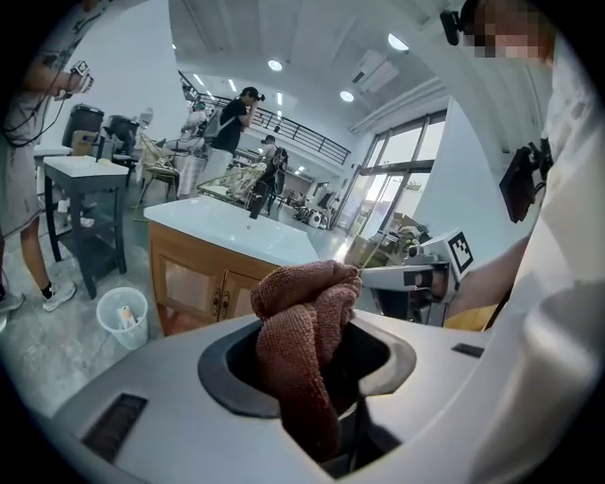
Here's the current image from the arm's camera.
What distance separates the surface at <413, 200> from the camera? 2.70 m
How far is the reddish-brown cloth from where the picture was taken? 0.07 m
